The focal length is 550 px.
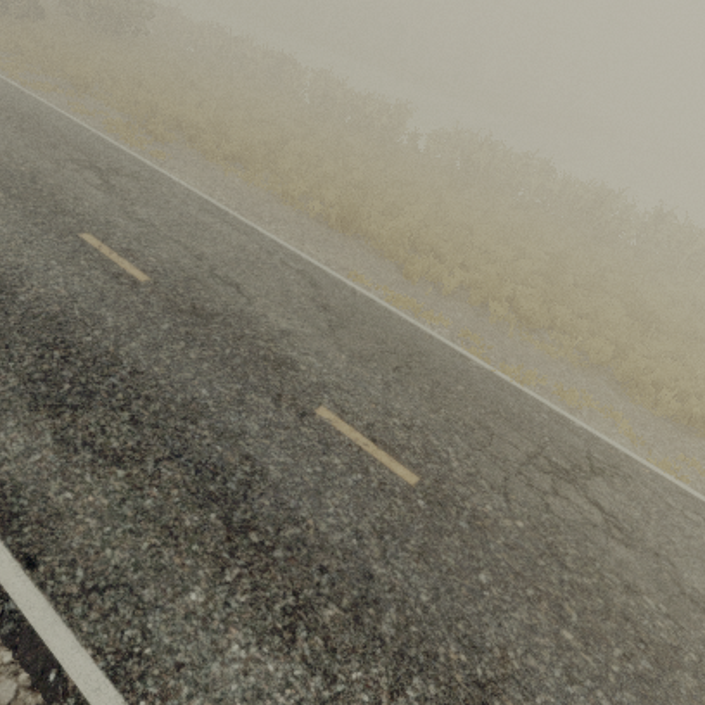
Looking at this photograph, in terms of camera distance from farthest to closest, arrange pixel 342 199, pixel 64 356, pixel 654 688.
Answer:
pixel 342 199, pixel 64 356, pixel 654 688

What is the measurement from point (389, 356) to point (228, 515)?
4.03m

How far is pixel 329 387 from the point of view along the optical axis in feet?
24.6

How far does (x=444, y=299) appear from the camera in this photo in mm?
11761

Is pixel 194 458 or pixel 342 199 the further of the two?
pixel 342 199

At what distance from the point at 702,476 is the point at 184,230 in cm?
968

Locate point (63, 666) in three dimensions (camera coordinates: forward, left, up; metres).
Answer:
(4.07, 2.10, -2.24)

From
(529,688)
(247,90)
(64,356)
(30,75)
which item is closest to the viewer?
(529,688)

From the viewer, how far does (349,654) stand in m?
4.72

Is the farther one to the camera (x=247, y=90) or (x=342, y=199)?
(x=247, y=90)

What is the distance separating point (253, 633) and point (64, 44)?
77.2ft

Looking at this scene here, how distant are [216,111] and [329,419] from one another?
50.5ft

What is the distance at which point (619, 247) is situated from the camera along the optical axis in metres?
19.9

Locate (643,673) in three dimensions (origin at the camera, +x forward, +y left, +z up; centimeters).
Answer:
(543, -268, -294)

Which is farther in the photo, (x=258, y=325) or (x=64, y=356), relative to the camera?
(x=258, y=325)

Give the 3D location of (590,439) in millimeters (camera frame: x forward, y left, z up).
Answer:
(8644, -3585, -1290)

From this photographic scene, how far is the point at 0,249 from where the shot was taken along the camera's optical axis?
7.78 metres

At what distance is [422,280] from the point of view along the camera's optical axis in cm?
1225

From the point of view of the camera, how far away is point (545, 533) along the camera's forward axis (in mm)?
6540

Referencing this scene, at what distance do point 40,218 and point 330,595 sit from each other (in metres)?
7.59

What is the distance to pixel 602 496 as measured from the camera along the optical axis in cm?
748

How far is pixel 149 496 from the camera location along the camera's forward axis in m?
5.32
